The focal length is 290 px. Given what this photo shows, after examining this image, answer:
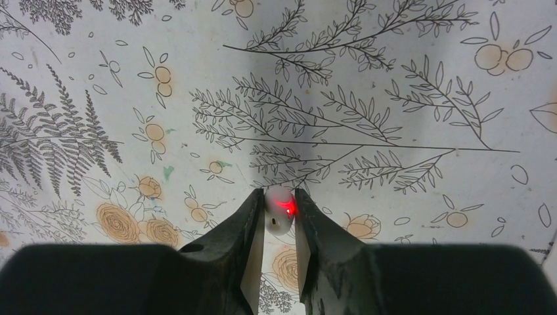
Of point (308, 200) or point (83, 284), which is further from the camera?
point (308, 200)

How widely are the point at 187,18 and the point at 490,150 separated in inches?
5.93

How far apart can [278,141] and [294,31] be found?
0.175 feet

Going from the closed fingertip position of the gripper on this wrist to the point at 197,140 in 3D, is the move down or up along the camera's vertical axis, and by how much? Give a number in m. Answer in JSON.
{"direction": "up", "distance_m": 0.030}

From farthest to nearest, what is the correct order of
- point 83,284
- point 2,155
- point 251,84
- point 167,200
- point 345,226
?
point 2,155, point 167,200, point 345,226, point 251,84, point 83,284

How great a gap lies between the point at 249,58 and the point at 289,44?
0.066ft

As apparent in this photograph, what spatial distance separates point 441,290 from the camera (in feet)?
0.100

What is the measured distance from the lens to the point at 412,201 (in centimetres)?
14.3

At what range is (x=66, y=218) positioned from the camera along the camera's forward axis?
0.238 metres

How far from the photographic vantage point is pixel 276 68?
13.3 cm

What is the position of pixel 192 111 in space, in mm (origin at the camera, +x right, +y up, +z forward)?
(-49, 27, 157)

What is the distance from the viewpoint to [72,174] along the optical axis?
210 millimetres

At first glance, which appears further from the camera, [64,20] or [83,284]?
[64,20]

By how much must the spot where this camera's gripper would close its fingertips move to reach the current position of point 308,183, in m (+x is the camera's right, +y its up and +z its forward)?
(0.016, 0.006, 0.006)

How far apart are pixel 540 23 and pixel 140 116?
0.190m

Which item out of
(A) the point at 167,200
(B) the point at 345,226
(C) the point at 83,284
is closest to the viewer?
(C) the point at 83,284

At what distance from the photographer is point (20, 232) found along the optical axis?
0.884ft

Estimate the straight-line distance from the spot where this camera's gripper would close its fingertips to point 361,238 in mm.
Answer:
55

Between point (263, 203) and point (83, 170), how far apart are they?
0.153 metres

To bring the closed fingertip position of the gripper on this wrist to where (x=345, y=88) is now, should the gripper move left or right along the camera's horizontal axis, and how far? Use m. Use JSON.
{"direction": "right", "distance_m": 0.030}

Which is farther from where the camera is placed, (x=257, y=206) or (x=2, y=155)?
(x=2, y=155)

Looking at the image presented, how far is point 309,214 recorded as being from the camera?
0.348 ft

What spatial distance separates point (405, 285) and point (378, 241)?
13.8cm

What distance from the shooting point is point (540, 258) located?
137 millimetres

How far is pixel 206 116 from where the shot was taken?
0.156m

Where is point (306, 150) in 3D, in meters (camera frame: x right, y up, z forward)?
(0.013, 0.005, 0.148)

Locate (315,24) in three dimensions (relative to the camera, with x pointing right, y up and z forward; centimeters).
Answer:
(1.5, 5.8, 12.1)
